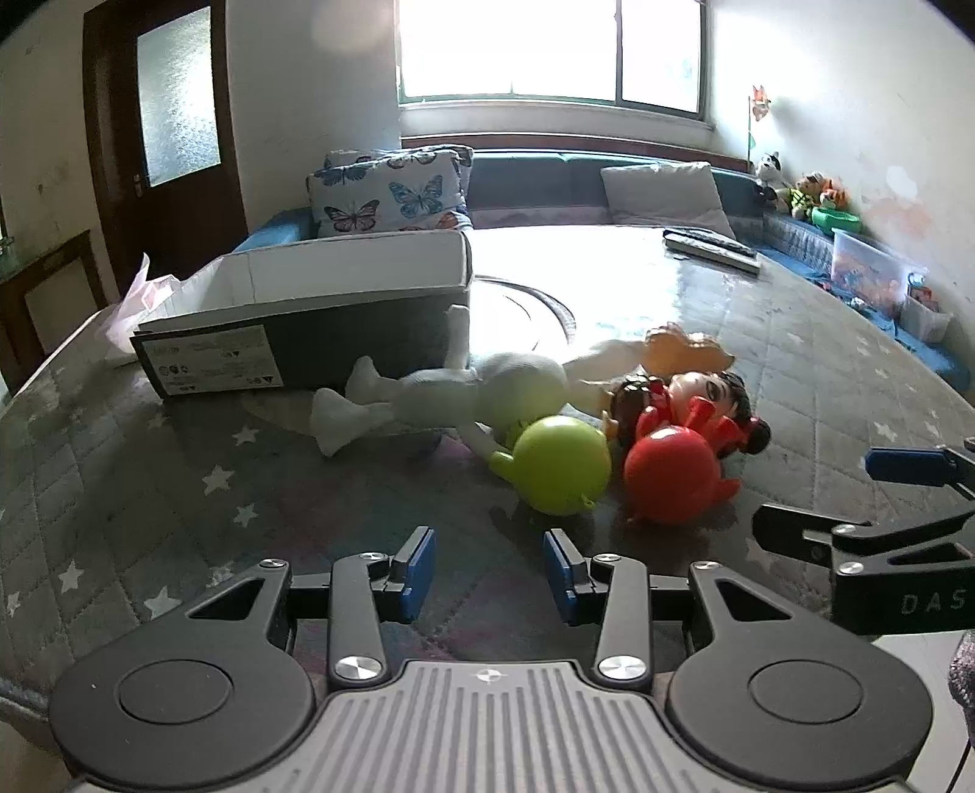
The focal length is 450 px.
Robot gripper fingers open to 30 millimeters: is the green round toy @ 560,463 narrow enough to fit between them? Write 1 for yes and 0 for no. 0
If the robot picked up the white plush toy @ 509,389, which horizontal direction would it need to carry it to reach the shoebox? Left.
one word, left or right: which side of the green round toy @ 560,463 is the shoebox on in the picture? Left.
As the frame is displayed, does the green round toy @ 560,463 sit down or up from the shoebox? Down.
